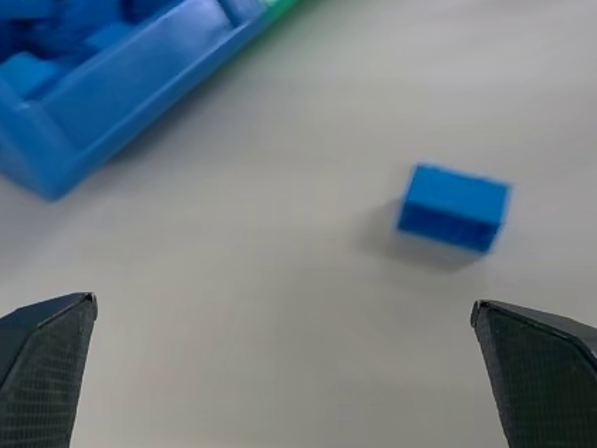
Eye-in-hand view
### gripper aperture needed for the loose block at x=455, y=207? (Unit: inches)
1.2 in

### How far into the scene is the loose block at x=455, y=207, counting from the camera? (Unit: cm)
17.8 cm

